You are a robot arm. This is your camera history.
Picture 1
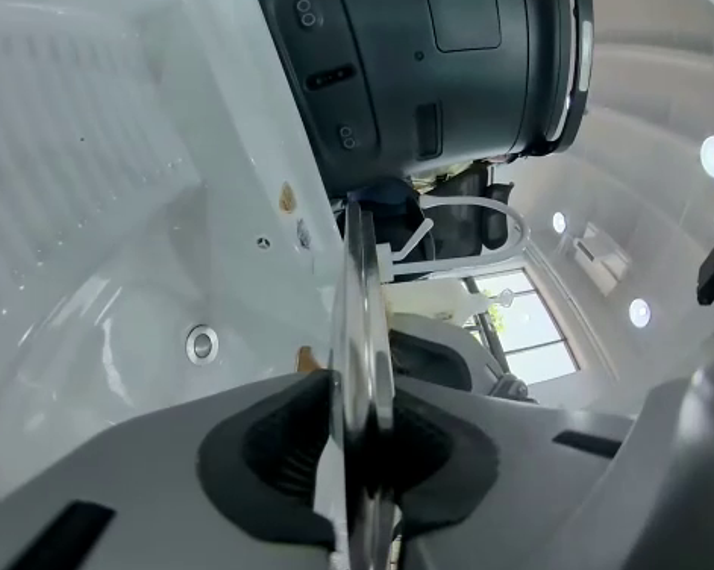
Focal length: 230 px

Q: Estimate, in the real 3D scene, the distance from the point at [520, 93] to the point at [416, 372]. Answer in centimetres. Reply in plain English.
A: The distance is about 53.1 cm.
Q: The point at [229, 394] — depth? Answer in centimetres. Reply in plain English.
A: 7.9 cm, roughly.
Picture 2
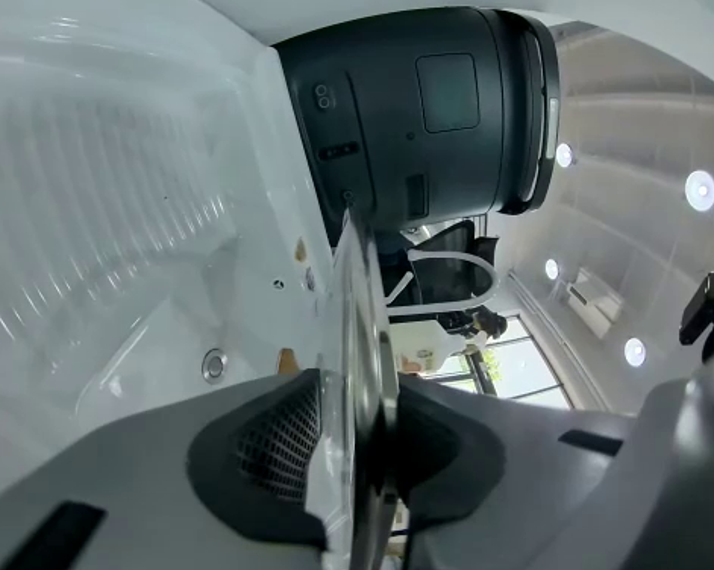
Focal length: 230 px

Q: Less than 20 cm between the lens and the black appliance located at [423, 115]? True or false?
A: false
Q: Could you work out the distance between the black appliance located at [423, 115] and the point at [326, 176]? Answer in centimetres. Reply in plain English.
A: It's about 24.8 cm.
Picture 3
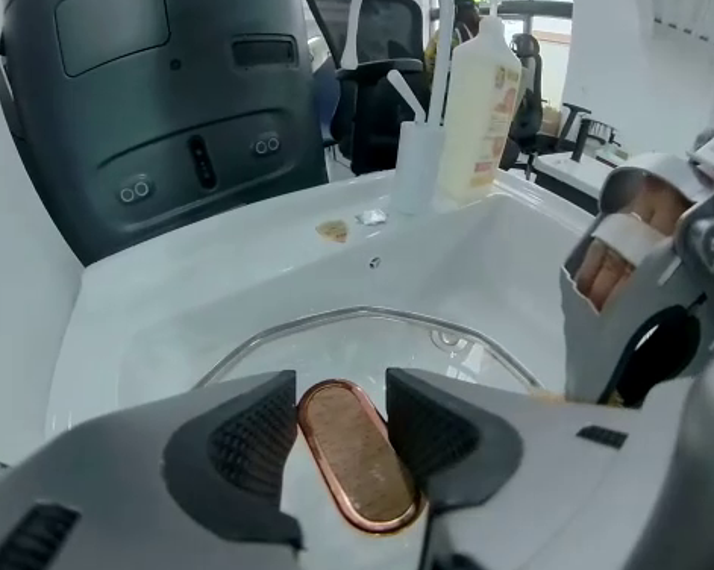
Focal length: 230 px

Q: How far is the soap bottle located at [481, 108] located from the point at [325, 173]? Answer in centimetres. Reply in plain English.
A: Close to 34.4 cm.
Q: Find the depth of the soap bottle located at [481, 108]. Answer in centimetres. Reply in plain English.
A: It's about 23.2 cm away.
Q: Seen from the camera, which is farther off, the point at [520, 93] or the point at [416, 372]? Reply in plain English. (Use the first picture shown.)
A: My answer is the point at [520, 93].
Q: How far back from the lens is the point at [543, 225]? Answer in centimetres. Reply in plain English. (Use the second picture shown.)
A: Estimated at 482.8 cm.
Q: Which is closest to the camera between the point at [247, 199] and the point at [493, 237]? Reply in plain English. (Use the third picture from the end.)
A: The point at [247, 199], it seems.
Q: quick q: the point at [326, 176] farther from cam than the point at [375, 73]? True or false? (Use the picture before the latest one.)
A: true
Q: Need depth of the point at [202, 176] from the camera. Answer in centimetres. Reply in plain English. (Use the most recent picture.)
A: Roughly 29.8 cm from the viewpoint.
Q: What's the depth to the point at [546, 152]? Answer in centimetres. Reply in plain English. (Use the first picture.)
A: Roughly 38.9 cm.
